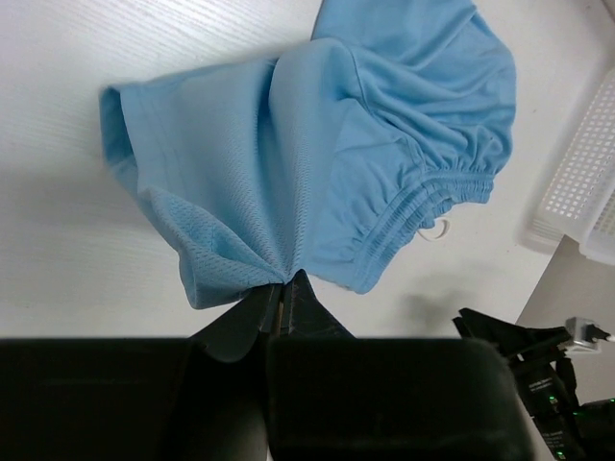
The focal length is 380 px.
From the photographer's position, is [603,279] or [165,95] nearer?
[165,95]

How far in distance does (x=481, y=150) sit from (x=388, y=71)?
19.6cm

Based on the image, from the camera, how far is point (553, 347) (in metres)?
0.463

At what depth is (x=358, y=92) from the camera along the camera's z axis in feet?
1.297

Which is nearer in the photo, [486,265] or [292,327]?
[292,327]

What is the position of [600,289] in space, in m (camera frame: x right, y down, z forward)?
(0.632, 0.117, 0.786)

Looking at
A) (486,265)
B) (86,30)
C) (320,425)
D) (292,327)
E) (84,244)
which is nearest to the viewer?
(320,425)

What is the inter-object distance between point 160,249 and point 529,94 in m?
0.557

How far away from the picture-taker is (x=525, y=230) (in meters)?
0.706

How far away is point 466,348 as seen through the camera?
0.034 meters

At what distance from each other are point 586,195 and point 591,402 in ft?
1.137

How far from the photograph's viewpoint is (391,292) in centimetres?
56.9

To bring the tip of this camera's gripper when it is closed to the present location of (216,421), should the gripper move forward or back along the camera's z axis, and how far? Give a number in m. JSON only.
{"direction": "back", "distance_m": 0.099}

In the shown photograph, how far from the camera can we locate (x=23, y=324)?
1.069ft

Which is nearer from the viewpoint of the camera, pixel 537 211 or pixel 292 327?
pixel 292 327

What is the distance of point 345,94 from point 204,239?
0.300 metres

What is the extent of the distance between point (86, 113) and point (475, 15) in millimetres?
417

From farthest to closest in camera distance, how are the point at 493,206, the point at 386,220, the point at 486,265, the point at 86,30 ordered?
1. the point at 486,265
2. the point at 493,206
3. the point at 386,220
4. the point at 86,30

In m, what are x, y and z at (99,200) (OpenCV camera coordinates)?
(-0.170, -0.029, 0.317)

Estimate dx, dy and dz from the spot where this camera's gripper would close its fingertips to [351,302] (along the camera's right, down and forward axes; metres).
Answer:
(0.077, 0.079, 0.381)

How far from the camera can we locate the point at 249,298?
10.9 centimetres

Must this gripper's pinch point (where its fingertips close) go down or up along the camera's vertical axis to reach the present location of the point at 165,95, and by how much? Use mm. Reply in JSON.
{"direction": "up", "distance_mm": 128}

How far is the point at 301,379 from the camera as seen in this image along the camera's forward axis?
33mm

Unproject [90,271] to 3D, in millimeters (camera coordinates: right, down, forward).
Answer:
(-188, 33, 336)

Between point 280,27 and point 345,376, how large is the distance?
362mm

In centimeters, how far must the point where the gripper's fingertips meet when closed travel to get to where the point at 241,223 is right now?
3.2

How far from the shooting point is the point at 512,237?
2.271 ft
